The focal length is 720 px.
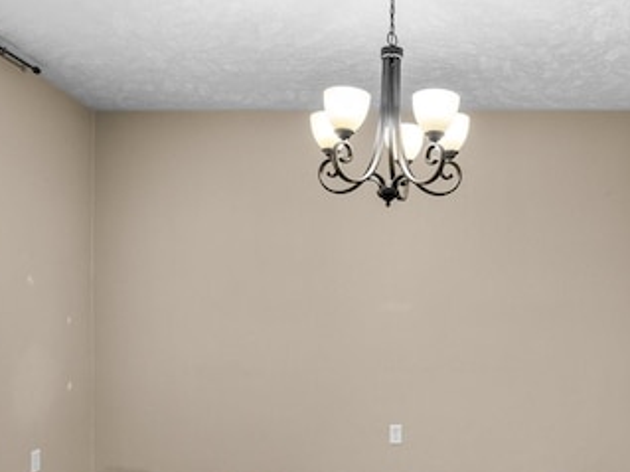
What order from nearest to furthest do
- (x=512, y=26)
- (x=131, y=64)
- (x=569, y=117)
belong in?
1. (x=512, y=26)
2. (x=131, y=64)
3. (x=569, y=117)

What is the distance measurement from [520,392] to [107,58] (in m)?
3.02

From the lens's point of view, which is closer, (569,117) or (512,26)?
(512,26)

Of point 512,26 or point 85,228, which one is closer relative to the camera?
point 512,26

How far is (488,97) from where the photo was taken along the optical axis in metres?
4.29

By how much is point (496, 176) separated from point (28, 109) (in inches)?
106

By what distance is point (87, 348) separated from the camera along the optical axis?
4.61 meters

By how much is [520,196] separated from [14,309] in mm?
2967

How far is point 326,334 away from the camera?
4561mm

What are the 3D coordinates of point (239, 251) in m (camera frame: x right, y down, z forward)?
(-0.46, 0.11, 4.65)

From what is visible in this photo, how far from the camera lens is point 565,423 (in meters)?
4.36

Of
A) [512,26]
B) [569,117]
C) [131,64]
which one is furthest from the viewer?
[569,117]

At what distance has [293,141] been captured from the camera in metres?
4.67

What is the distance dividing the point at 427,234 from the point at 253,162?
3.88 feet

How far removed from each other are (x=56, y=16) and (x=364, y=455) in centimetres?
294

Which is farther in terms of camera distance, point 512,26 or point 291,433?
point 291,433

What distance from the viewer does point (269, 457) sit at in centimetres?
451

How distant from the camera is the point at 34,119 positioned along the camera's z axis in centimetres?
406

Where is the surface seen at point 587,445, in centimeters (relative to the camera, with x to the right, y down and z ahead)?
(173, 132, 434)

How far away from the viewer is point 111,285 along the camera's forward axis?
4.70m

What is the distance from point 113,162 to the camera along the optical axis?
4785 millimetres

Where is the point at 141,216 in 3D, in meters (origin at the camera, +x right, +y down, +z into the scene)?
(-1.08, -0.11, 4.73)

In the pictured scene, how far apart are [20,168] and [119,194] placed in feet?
3.00
